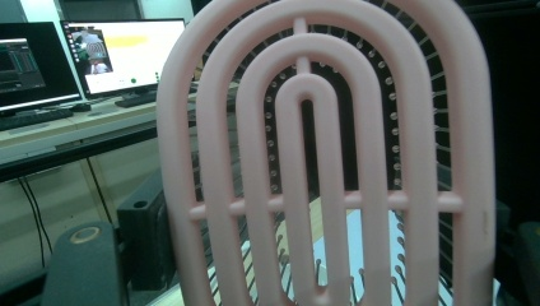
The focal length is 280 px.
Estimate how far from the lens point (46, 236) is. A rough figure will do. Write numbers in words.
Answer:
one hundred ten centimetres
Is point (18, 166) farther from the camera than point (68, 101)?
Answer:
no
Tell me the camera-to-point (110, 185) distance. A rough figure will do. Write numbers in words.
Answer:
one hundred twenty-six centimetres
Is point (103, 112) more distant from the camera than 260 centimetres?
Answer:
no
